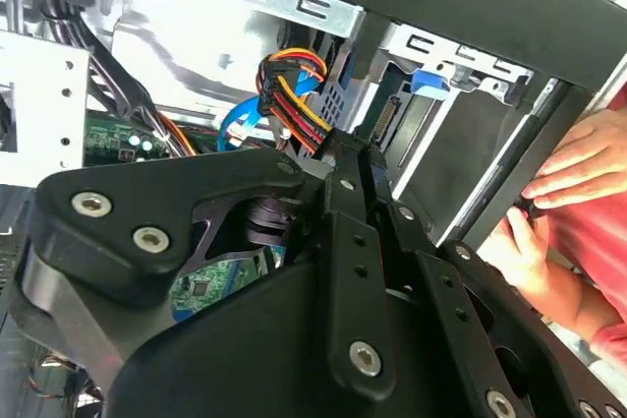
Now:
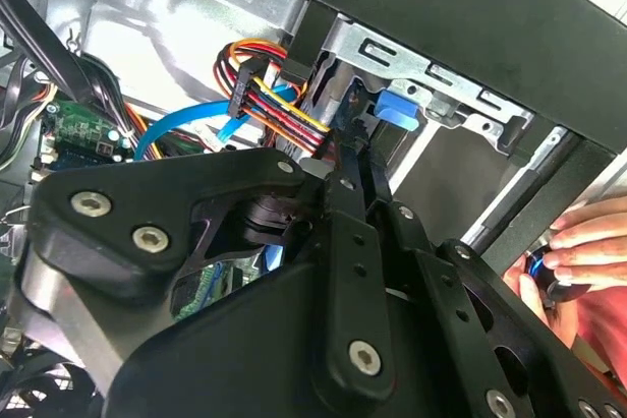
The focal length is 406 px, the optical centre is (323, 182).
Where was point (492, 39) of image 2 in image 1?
[506, 21]
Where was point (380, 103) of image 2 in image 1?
[414, 81]
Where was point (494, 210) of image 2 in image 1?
[505, 152]
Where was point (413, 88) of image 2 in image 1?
[441, 66]
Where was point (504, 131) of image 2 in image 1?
[509, 88]
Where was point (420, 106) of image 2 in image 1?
[446, 78]
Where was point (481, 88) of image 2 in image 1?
[496, 59]
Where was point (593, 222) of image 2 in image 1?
[559, 144]
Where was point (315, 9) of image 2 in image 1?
[372, 18]
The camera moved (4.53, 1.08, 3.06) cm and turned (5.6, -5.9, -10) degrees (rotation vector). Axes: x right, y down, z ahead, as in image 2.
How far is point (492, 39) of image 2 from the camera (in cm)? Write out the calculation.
In image 1: (506, 21)
Lens distortion: small
With the camera's turn undone = (506, 21) rotated by (-5.6, 5.9, 10) degrees = (575, 96)
Disparity in x = 575 - 492 = 83 px
Pixels from centre = 575 - 323 = 252 px
Depth = (focal length · move right - pixels from centre · move ahead) / disparity = (406 · 4.53 - 252 · 3.06) / 83 = (1839.18 - 771.12) / 83 = 1068.06 / 83 = 12.9 cm
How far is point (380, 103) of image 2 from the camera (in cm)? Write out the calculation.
In image 1: (414, 81)
Lens distortion: small
With the camera's turn undone = (414, 81) rotated by (-5.6, 5.9, 10) degrees = (470, 141)
Disparity in x = 470 - 380 = 90 px
Pixels from centre = 470 - 323 = 147 px
Depth = (focal length · move right - pixels from centre · move ahead) / disparity = (406 · 4.53 - 147 · 3.06) / 90 = (1839.18 - 449.82) / 90 = 1389.36 / 90 = 15.4 cm
